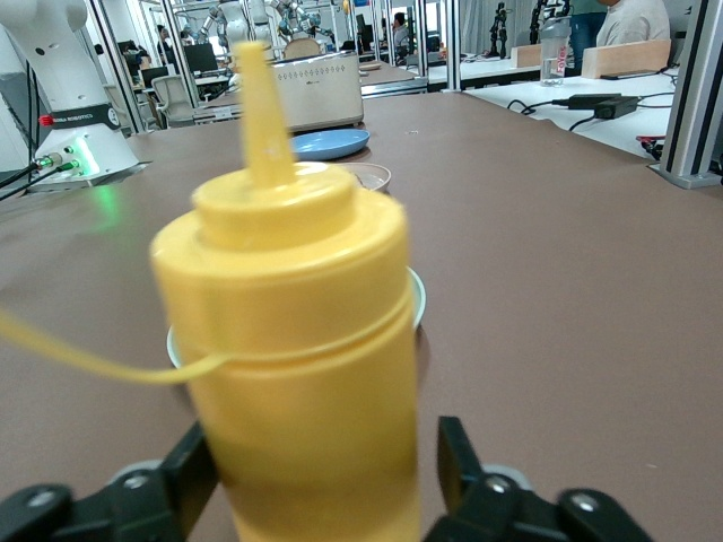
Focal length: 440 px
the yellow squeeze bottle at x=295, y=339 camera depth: 4 inches
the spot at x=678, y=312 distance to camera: 13 inches
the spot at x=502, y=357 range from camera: 12 inches
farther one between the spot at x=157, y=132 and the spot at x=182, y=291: the spot at x=157, y=132
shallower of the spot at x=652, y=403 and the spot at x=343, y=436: the spot at x=343, y=436
